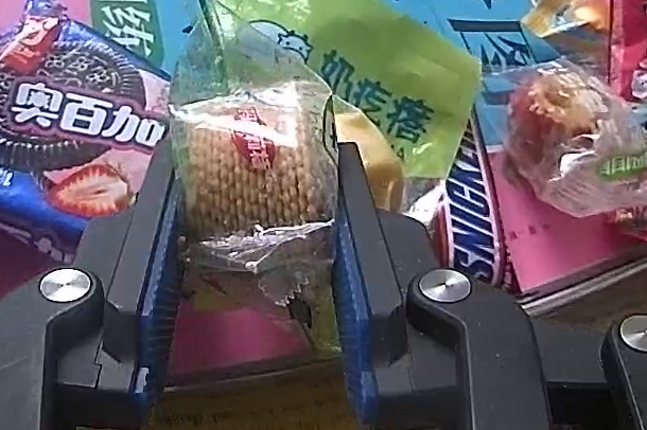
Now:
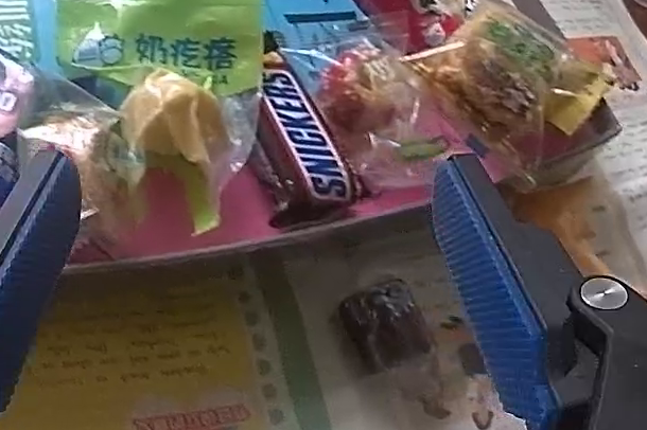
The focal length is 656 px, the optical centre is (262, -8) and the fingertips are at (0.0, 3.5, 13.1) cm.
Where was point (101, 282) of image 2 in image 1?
[252, 375]
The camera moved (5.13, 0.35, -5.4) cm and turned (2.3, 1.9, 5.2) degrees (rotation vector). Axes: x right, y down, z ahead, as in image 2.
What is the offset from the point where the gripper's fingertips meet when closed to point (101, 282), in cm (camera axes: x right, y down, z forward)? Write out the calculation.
Same point in image 1: (252, 375)
Lens distortion: too large to triangulate
Depth by eye ~ 16.7 cm
Right of the camera ~ -4.5 cm
Down from the camera ~ 8.1 cm
From the fingertips = (right, down, depth) - fingertips = (-4.5, 8.1, 16.7) - (0.0, 3.5, 13.1) = (-4.5, 4.6, 3.6) cm
Between the fingers? no
